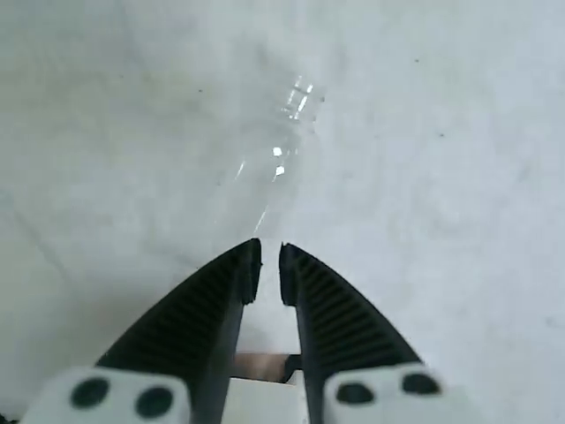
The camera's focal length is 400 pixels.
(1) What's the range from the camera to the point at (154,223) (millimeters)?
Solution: 199 mm
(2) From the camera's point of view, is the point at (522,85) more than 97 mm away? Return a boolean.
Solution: True
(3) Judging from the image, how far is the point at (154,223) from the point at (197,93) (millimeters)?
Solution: 68 mm
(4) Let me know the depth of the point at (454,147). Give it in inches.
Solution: 7.2 in
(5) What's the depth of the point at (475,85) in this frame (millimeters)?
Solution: 174 mm
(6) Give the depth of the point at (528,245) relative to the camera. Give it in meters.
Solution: 0.198 m
